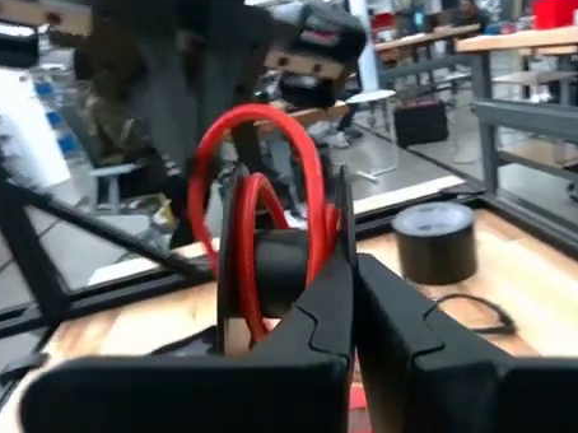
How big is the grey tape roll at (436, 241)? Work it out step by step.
Real size ≈ 9.6 cm
Opposite edges: (397, 245), (474, 241)
Apparent size = √((474 - 397)² + (245 - 241)²) = 77 px
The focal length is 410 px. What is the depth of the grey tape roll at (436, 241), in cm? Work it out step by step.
Depth = focal length × real size / apparent size = 410 × 9.6 / 77 = 51.1 cm
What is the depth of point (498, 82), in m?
1.97
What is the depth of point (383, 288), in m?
0.08
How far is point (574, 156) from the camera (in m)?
1.71
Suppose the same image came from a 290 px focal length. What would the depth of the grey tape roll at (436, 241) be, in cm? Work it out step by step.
Depth = focal length × real size / apparent size = 290 × 9.6 / 77 = 36.2 cm
